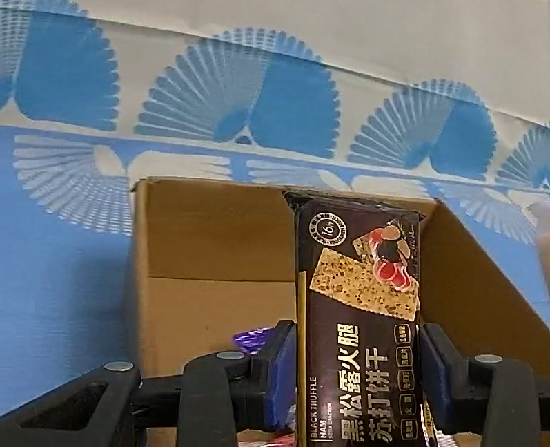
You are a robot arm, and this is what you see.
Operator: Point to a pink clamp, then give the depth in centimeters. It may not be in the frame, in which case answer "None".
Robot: None
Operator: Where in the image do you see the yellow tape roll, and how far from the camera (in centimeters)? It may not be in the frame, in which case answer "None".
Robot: None
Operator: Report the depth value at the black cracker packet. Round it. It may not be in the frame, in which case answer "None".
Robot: 15 cm
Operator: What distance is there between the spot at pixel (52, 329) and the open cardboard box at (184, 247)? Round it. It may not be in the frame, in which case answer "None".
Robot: 13 cm
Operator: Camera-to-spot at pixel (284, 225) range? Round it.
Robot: 43 cm
